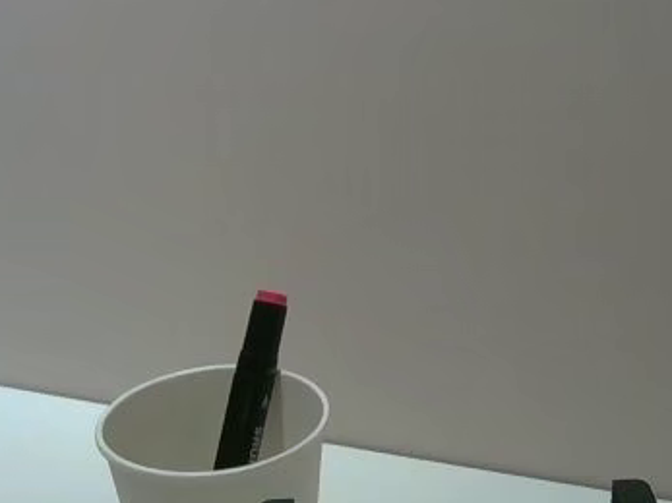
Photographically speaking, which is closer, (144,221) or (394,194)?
(394,194)

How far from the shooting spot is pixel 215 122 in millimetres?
455

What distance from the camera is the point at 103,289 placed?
0.526m

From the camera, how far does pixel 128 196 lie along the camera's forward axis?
0.495 meters

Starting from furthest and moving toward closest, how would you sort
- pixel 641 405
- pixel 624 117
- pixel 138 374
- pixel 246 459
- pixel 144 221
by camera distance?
pixel 138 374 → pixel 144 221 → pixel 641 405 → pixel 624 117 → pixel 246 459

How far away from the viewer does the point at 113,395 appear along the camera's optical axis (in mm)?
550

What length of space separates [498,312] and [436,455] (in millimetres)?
105

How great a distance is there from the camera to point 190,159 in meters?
0.469

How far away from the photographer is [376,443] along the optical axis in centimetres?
47.7

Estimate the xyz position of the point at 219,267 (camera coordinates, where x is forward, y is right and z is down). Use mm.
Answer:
(484, -70, 11)

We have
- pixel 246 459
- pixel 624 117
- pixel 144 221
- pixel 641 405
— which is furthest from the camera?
pixel 144 221

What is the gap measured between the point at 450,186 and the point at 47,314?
306mm

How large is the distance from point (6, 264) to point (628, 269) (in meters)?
0.411

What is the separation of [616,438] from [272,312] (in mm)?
218

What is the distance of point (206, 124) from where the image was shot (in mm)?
457

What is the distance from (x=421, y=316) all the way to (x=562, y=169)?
119mm

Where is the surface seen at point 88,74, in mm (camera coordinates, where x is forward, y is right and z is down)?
(479, -145, -104)

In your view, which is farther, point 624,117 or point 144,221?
point 144,221

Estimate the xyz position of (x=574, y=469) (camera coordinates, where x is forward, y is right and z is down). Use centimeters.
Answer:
(42.7, 13.9, 12.8)

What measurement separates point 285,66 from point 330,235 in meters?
0.096

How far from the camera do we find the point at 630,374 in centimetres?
39.7

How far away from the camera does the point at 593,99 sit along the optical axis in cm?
36.4
